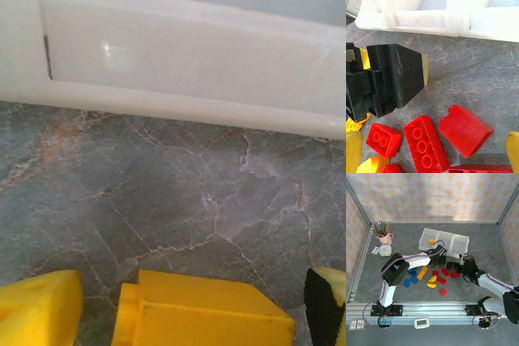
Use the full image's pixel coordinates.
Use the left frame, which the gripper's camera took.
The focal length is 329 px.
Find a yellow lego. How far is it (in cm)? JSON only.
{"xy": [202, 322], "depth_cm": 7.8}
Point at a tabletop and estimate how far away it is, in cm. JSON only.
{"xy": [173, 188], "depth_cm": 10.9}
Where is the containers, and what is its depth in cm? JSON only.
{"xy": [232, 72], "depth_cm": 7.4}
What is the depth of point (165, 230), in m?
0.108
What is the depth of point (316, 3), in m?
0.120
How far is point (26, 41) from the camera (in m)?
0.066
